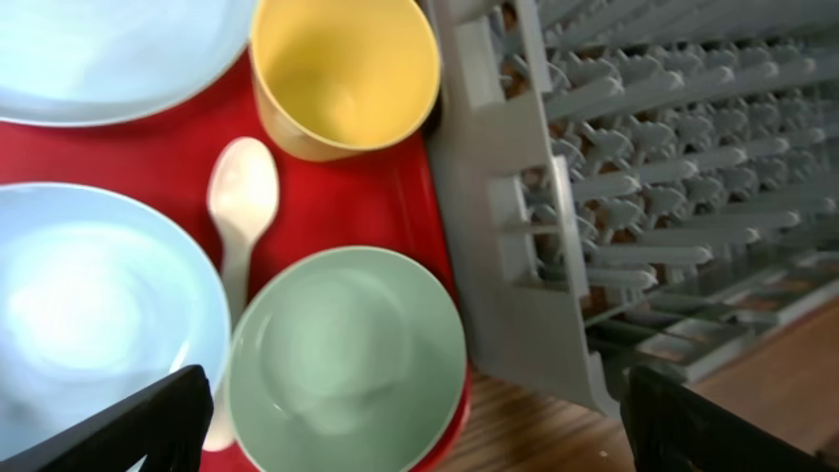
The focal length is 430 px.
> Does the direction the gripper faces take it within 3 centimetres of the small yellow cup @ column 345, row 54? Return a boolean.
False
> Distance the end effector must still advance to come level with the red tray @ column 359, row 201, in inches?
6.5
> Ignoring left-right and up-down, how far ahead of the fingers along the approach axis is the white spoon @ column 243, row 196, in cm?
13.3
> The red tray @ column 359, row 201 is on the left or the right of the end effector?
left
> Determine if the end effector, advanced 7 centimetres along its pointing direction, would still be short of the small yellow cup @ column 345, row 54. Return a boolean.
True
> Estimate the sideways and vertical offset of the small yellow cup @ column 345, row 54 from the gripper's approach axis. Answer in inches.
left by 1.5, up by 2.4
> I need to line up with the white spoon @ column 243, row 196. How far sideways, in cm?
left by 9.0
